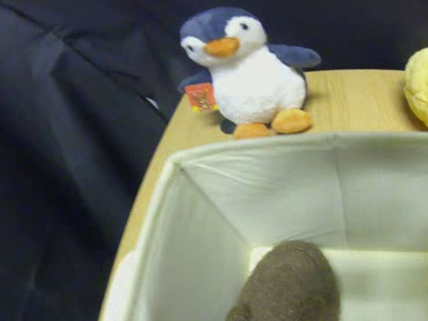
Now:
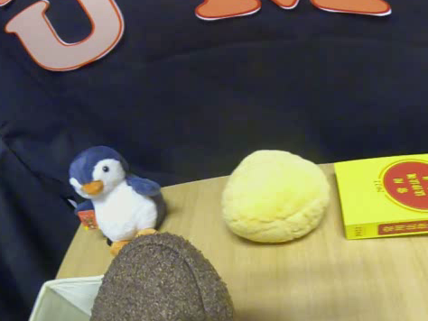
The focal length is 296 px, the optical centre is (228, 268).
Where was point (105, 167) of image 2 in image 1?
[242, 24]
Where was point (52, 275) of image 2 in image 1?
[129, 187]
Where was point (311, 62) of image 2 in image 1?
out of view
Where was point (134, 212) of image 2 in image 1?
[278, 85]
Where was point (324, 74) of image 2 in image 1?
out of view
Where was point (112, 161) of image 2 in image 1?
[251, 20]
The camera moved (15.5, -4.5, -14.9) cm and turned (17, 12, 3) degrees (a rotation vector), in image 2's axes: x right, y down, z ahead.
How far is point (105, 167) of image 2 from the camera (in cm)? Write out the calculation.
Same point in image 1: (242, 24)
Lens distortion: too large to triangulate
Depth by eye ≈ 44.5 cm
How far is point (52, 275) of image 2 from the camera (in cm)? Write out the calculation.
Same point in image 1: (129, 187)
Lens distortion: too large to triangulate
Depth by eye ≈ 92.9 cm
